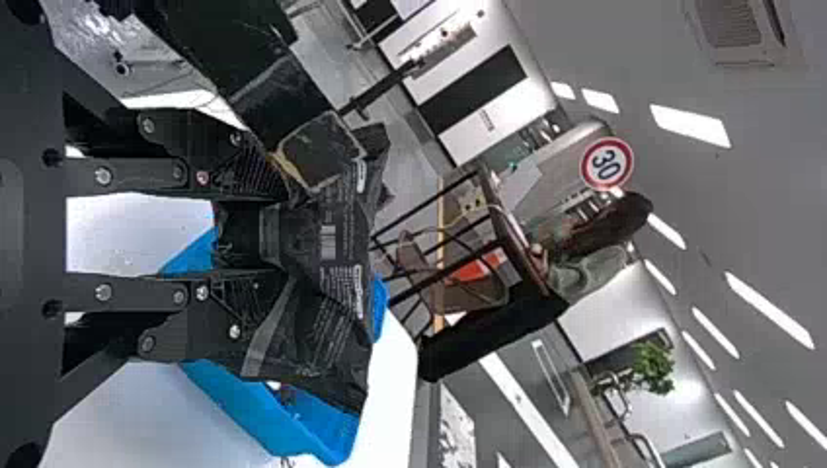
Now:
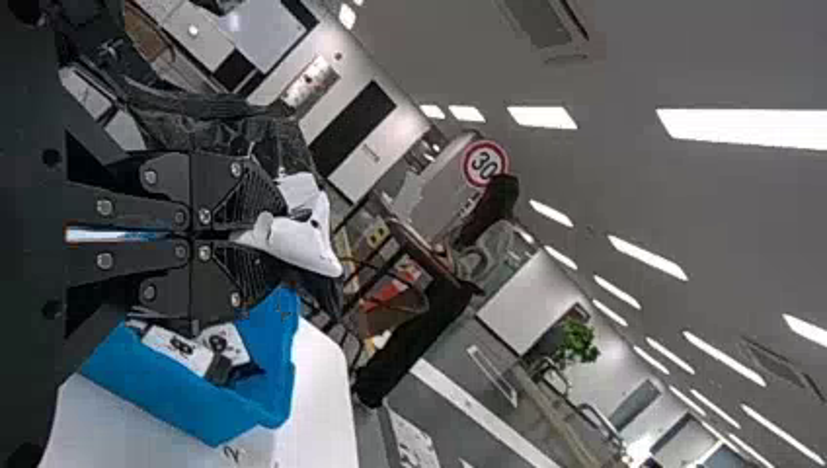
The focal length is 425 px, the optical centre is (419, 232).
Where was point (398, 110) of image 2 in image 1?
[528, 81]
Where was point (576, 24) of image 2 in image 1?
[774, 24]
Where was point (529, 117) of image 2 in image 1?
[674, 122]
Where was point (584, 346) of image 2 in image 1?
[657, 375]
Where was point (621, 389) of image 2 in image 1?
[685, 431]
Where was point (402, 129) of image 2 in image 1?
[526, 102]
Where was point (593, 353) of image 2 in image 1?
[666, 386]
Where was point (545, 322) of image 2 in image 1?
[620, 337]
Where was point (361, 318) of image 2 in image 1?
[439, 293]
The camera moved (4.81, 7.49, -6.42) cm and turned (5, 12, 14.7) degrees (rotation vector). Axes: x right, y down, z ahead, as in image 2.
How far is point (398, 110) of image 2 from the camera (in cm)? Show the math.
Same point in image 1: (528, 81)
Lens distortion: small
Without the rotation = (528, 81) rotated by (-5, -12, -14.7) degrees = (401, 114)
Parallax in y = 114 - 110 = 4 px, too small to triangulate
Depth: about 710.6 cm
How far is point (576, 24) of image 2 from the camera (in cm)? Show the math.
Same point in image 1: (774, 24)
Lens distortion: small
Without the rotation = (774, 24) rotated by (-5, -12, -14.7) degrees = (587, 30)
Parallax in x = 587 - 576 = 11 px
Pixels from centre = 587 - 419 = 168 px
Depth = (focal length * move right - pixels from centre * move ahead) / parallax = (425 * 4.81 - 168 * (-6.42)) / 11 = (2044.25 - (-1078.56)) / 11 = 3122.81 / 11 = 283.9 cm
